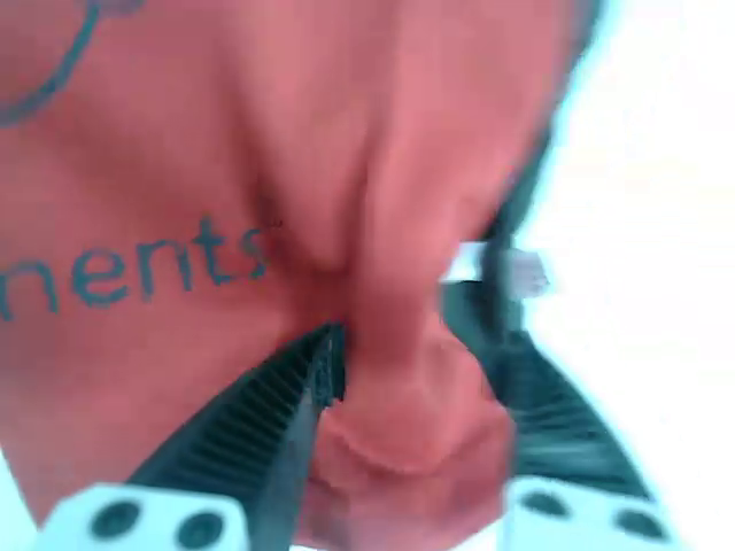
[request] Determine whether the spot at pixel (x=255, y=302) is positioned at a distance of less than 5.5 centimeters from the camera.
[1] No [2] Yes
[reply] 1
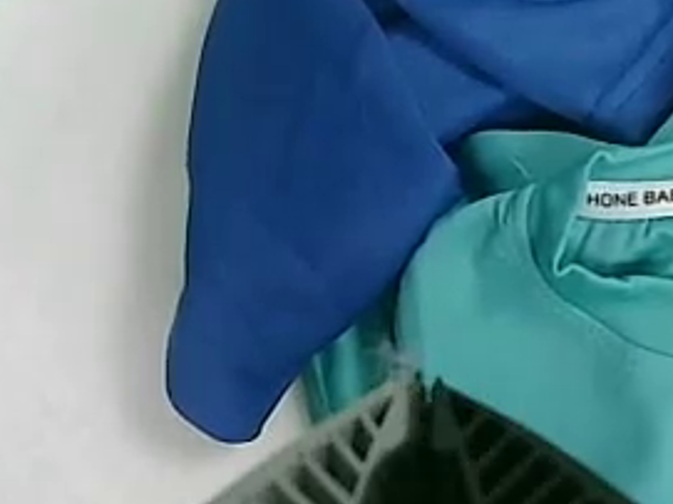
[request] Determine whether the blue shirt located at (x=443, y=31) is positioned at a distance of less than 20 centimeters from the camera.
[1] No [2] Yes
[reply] 1
